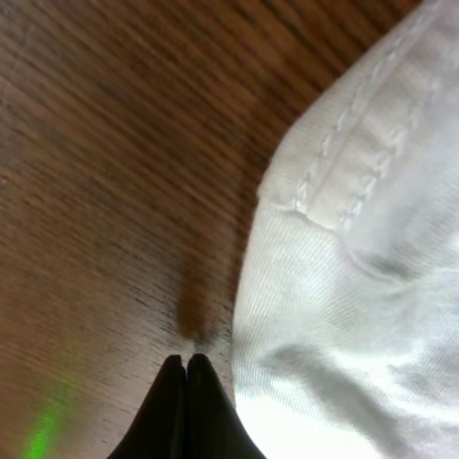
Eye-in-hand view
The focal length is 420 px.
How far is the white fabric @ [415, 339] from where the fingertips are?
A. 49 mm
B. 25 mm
A.

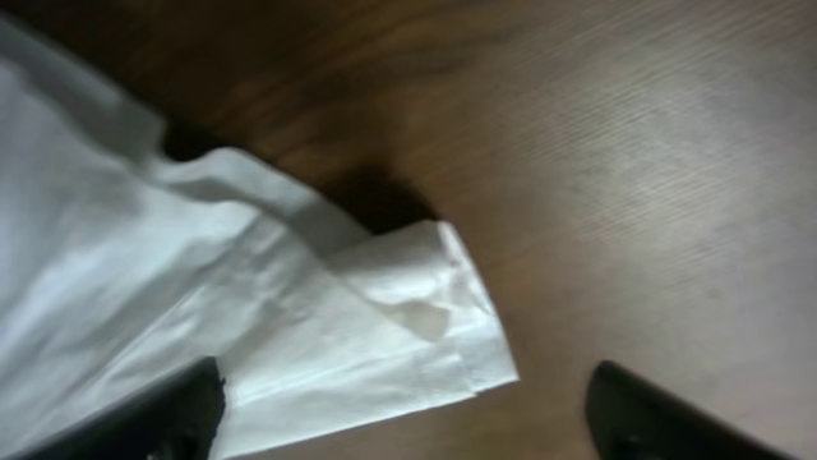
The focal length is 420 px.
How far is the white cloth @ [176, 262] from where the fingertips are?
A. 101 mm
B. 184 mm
A.

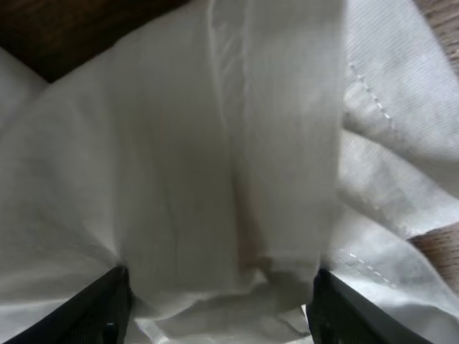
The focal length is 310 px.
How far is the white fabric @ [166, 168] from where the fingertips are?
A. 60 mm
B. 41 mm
B.

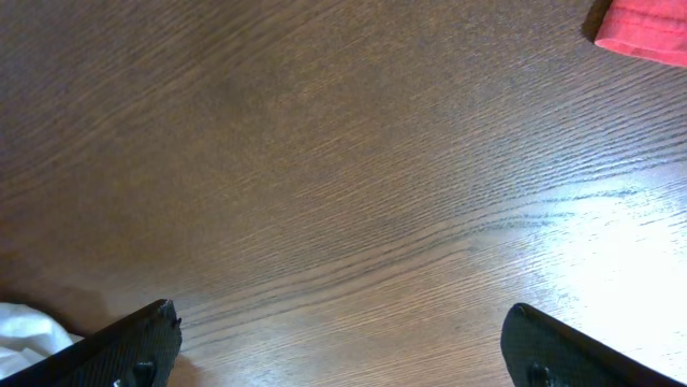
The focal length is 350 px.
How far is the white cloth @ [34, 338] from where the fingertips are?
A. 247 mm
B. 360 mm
B.

